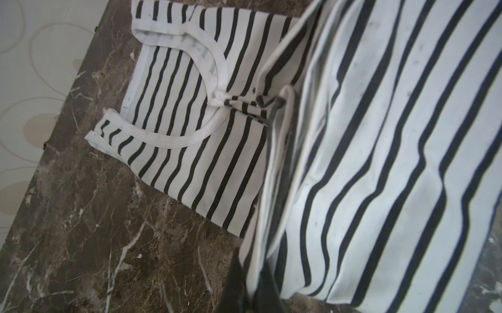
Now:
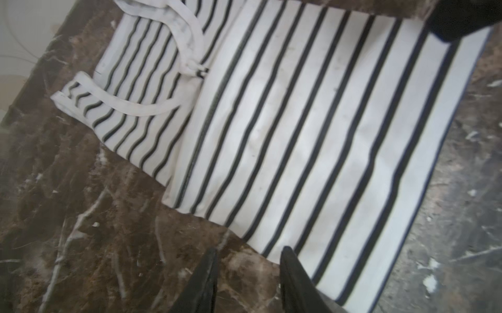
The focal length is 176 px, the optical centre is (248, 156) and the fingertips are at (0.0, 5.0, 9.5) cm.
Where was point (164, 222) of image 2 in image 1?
[206, 251]
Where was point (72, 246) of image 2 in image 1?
[120, 277]
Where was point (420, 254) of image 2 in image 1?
[483, 278]
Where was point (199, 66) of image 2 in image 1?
[226, 95]
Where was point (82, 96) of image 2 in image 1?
[114, 134]
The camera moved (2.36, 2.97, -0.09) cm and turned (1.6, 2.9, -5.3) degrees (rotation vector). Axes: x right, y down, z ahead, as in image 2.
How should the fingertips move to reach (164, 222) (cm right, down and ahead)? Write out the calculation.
Match in image 1: (206, 251)
Lens distortion: small
Corrected for the turn = (206, 251) rotated by (-1.6, -2.9, 5.3) degrees = (187, 254)
Parallax in y = 254 - 222 = 32 px
Pixels from centre = 254 - 156 = 98 px
Depth = (focal length * move down - pixels from centre * move ahead) / parallax = (176 * 2.97 - 98 * (-0.09)) / 32 = (522.72 - (-8.82)) / 32 = 531.54 / 32 = 16.6 cm
Right of the camera ~ -8.0 cm
Down from the camera ~ 5.8 cm
From the fingertips = (right, down, depth) - fingertips = (-8.0, 5.8, 16.6) - (0.0, 5.0, 9.5) = (-8.0, 0.8, 7.1) cm
Between the fingers? no
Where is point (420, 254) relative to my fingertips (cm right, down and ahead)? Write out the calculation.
Match in image 1: (483, 278)
Lens distortion: small
Corrected for the turn = (483, 278) rotated by (-1.6, -2.9, 5.3) degrees = (453, 298)
Parallax in y = 298 - 254 = 44 px
Pixels from centre = 298 - 156 = 142 px
Depth = (focal length * move down - pixels from centre * move ahead) / parallax = (176 * 2.97 - 142 * (-0.09)) / 44 = (522.72 - (-12.78)) / 44 = 535.5 / 44 = 12.2 cm
Right of the camera ~ 12.0 cm
Down from the camera ~ 6.4 cm
From the fingertips = (right, down, depth) - fingertips = (12.0, 6.4, 12.2) - (0.0, 5.0, 9.5) = (12.0, 1.4, 2.7) cm
Between the fingers? no
